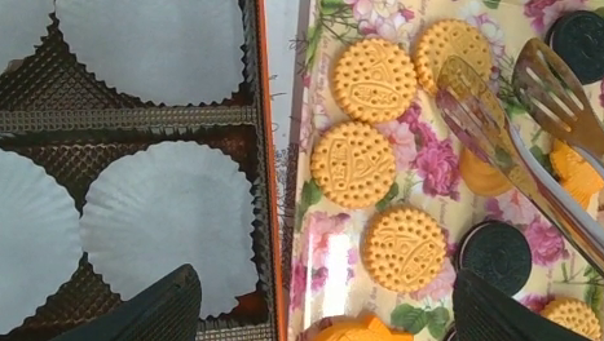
### Camera-to-point at (69,116) range? Roughly is fine. Spell it out.
Twenty-six centimetres

### Say the depth of the point at (10,229). Roughly is fine. Spell it out.
Twenty-eight centimetres

### Camera-to-point at (172,291) range? Roughly is fine. Spell it out.
Thirteen centimetres

